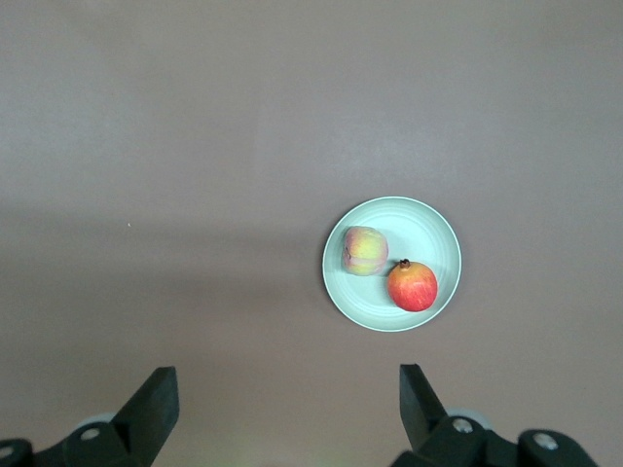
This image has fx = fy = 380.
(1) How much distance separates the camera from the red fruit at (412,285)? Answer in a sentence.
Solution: The camera depth at the red fruit at (412,285) is 57.9cm.
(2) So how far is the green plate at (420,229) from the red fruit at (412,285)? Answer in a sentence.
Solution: The red fruit at (412,285) lies at a distance from the green plate at (420,229) of about 10.5cm.
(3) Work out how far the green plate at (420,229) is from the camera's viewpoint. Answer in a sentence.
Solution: The green plate at (420,229) sits 62.9cm from the camera.
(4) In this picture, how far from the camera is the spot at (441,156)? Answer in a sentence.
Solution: The image puts the spot at (441,156) at a depth of 61.4cm.
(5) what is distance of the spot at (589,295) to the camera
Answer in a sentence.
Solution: The spot at (589,295) lies at roughly 63.6cm from the camera.
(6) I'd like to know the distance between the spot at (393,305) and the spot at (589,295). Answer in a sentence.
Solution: From the spot at (393,305) to the spot at (589,295) it is 33.4cm.
